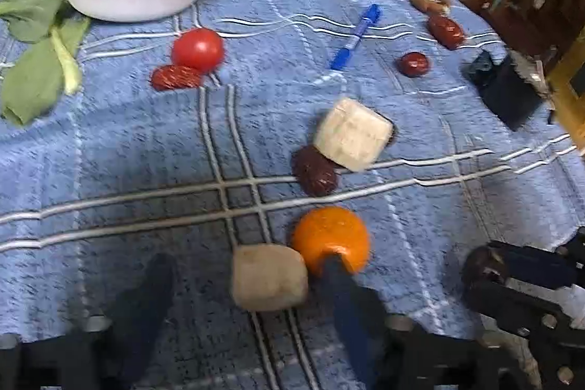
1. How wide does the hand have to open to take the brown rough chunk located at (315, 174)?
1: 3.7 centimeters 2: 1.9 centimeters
2
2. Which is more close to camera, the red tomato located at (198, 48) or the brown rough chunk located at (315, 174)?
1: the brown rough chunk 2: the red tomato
1
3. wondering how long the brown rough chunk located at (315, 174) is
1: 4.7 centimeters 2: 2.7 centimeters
2
